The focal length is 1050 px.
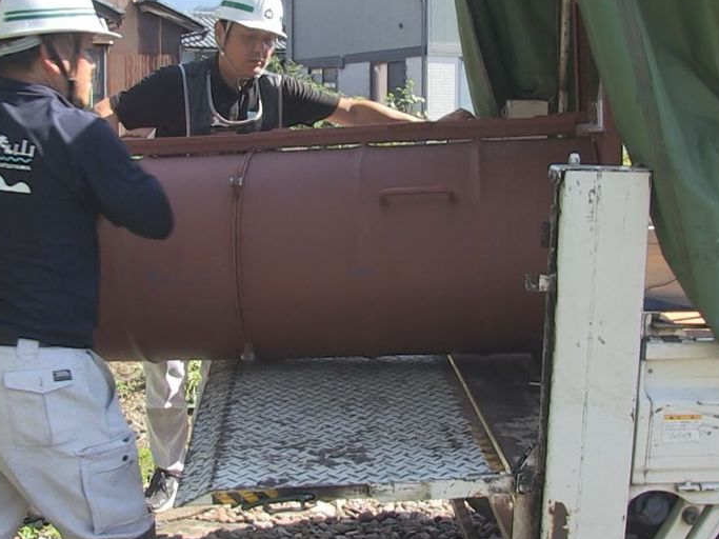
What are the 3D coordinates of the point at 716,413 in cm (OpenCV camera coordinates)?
(90, 36, 268)

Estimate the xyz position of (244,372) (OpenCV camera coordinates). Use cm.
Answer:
(-40, 36, 370)

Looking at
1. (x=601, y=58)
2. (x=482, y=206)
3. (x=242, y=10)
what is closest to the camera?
(x=601, y=58)

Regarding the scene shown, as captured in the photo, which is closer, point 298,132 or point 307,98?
point 298,132

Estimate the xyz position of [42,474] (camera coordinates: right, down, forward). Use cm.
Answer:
(-87, 56, 287)

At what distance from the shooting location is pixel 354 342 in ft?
11.2

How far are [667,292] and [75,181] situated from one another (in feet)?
7.64

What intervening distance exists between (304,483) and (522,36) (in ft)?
7.14

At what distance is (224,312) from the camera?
132 inches

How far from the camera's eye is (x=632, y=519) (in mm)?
2911

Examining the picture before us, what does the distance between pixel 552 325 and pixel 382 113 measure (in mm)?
1921

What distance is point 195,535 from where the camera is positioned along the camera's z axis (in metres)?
4.47

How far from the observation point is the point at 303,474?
9.34 ft

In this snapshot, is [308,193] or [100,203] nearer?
[100,203]

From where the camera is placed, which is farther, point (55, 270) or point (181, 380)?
point (181, 380)

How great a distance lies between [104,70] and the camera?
82.7 feet

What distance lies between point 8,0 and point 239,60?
1.43m

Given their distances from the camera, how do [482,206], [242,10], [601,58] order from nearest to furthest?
[601,58] < [482,206] < [242,10]

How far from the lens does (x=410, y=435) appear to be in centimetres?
313

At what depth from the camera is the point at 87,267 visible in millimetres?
2963

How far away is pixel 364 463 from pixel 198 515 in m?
1.97

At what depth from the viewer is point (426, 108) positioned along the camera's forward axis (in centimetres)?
2358

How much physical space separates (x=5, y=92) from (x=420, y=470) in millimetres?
1541
